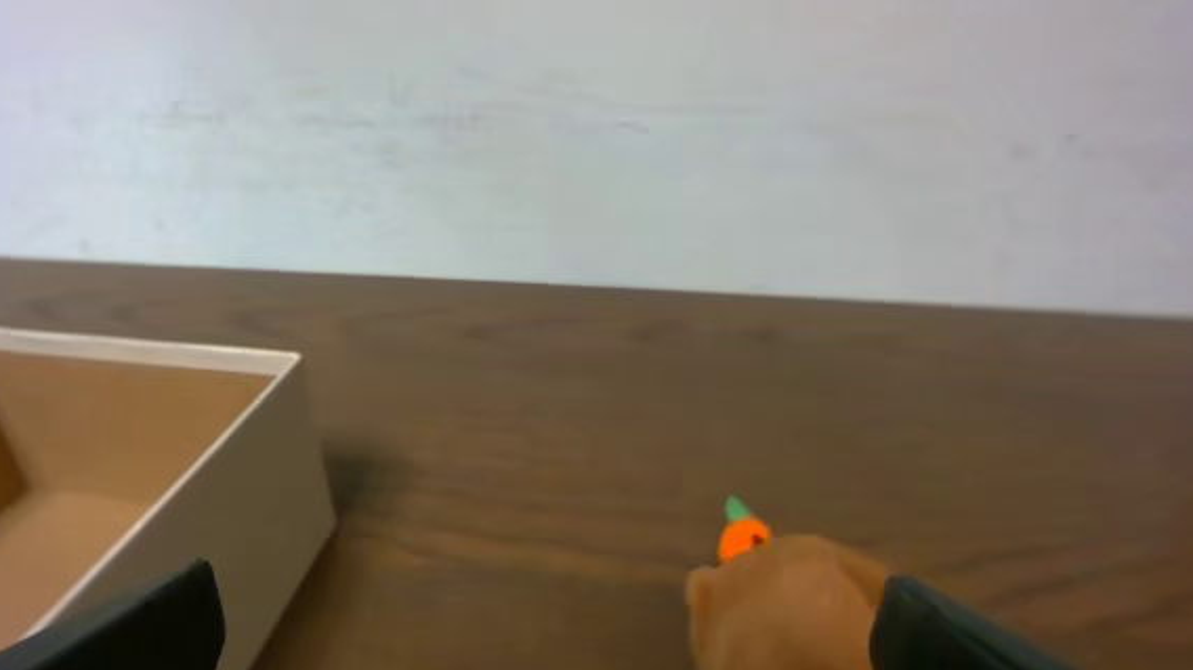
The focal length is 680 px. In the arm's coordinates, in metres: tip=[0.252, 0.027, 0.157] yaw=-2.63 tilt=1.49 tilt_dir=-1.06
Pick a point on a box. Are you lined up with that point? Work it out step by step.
Box: at (93, 461)
Spot straight below the gripper: below the picture
Gap right in the picture ≈ -0.242 m
Gap up in the picture ≈ 0.218 m
Picture right, in the arm's axes = (cos(yaw), sin(yaw)) = (cos(-2.63), sin(-2.63)) = (-0.872, -0.490)
Picture up, in the arm's axes = (-sin(yaw), cos(yaw)) = (0.490, -0.872)
Move = gap right × picture right + gap up × picture up = -0.242 × (-0.872, -0.490) + 0.218 × (0.490, -0.872) = (0.318, -0.072) m
Target = tip + move = (0.252, 0.027) + (0.318, -0.072) = (0.570, -0.045) m
Length of the move = √(0.318² + (-0.072)²) = 0.326 m
Lined up (within 0.02 m)? 0.326 ≥ 0.02, so no
